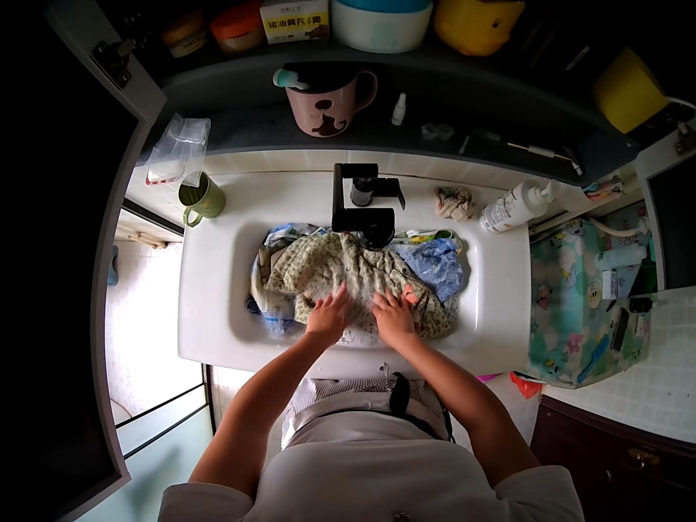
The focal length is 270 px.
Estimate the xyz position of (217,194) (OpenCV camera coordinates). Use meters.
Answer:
(-0.300, -0.151, 0.547)

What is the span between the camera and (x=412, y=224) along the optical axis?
1.991 feet

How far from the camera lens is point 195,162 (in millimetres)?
549

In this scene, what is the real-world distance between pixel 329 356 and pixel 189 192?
50.8 cm

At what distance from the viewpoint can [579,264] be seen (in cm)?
60.5

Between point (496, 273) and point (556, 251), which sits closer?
point (496, 273)

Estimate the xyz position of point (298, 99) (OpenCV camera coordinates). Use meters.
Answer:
(-0.061, -0.193, 0.275)

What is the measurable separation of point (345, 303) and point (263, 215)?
287 millimetres

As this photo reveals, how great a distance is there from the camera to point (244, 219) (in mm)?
605

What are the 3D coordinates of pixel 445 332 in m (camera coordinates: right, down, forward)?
(0.236, 0.174, 0.601)

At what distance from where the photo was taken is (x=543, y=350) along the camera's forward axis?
2.419 feet

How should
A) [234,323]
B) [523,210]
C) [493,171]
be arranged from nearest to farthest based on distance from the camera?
[523,210], [493,171], [234,323]

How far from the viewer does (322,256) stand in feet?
2.04

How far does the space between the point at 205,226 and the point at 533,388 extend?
6.126 feet

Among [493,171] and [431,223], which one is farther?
[431,223]

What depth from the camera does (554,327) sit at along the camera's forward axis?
0.69 meters

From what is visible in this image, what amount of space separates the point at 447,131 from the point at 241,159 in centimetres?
46.2

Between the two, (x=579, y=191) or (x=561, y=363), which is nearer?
(x=579, y=191)

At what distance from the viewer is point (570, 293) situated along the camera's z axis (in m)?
0.64

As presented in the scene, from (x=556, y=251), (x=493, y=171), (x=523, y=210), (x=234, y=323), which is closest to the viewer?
(x=523, y=210)

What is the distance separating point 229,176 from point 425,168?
460 millimetres

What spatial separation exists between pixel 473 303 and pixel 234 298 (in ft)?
1.89

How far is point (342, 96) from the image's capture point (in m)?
0.28
